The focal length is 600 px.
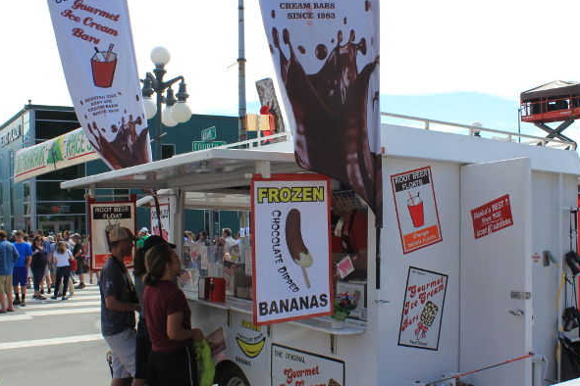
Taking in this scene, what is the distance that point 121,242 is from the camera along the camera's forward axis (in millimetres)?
5669

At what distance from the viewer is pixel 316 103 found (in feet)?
13.0

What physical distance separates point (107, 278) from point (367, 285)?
2.53 meters

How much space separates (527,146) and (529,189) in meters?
1.11

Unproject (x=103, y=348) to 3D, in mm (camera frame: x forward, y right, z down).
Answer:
(9924, -3012, 2516)

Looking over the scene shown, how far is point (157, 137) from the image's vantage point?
1190cm

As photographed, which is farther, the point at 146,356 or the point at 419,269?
the point at 146,356

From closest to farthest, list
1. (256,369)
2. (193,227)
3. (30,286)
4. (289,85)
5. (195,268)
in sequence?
(289,85) → (256,369) → (195,268) → (30,286) → (193,227)

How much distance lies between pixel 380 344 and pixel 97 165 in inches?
1252

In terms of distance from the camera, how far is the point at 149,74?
11594mm

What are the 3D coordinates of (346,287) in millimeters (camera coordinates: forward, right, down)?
(4433, 421, 698)

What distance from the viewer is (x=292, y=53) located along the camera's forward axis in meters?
3.99

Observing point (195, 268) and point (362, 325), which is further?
point (195, 268)

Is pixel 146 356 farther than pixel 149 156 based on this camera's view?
No

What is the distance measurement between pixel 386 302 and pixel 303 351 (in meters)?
0.91

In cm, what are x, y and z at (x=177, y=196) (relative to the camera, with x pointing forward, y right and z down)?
(671, -124, 4)

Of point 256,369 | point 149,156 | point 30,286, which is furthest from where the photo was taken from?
point 30,286

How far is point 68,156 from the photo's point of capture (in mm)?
16619

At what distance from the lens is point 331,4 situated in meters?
4.04

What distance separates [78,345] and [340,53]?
7.95 meters

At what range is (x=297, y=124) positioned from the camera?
3.92m

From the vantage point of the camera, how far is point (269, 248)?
3.96 metres

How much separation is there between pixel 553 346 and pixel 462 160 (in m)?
1.87
